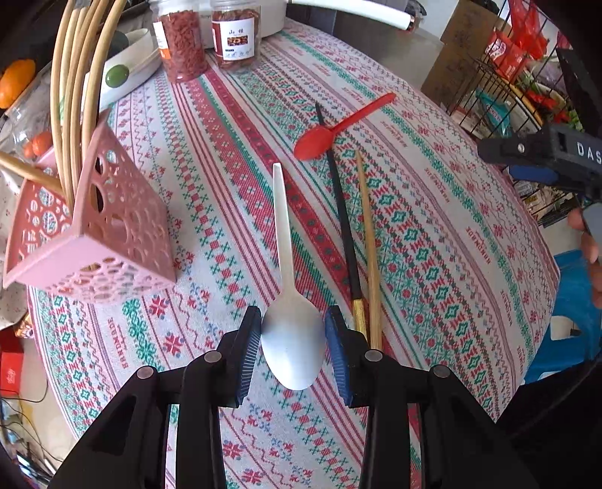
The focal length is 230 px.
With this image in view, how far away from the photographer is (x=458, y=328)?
14.4 centimetres

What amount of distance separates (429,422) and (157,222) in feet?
0.585

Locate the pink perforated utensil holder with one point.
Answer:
(94, 233)

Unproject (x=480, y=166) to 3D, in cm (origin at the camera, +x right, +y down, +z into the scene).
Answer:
(23.2, -10.9, 20.2)

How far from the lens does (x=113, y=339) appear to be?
12.8 centimetres

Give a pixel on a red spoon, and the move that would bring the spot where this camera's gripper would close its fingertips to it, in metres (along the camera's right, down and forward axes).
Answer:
(339, 130), offset (0.044, -0.155, 0.069)

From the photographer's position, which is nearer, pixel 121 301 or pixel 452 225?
pixel 121 301

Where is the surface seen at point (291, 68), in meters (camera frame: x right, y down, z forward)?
(-0.004, -0.247, 0.235)

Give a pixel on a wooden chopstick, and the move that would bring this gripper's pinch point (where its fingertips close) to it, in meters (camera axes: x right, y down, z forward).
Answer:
(369, 241), offset (0.054, -0.044, 0.030)

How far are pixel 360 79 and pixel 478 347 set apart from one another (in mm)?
340

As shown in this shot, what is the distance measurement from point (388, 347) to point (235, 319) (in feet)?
0.347

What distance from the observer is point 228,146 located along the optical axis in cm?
18.5

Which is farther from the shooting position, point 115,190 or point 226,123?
point 226,123

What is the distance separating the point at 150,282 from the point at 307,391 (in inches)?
4.79

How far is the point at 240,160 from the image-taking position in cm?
18.1

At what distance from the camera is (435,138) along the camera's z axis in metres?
0.212

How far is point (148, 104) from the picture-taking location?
0.659ft

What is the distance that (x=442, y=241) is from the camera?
169 millimetres

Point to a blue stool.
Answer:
(564, 320)

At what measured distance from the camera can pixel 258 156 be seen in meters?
0.183

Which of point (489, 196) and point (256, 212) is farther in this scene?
point (489, 196)

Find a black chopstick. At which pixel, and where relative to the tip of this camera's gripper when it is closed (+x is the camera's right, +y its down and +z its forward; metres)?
(341, 211), offset (0.036, -0.066, 0.037)

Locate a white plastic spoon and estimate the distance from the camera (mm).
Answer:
(286, 263), 141 mm
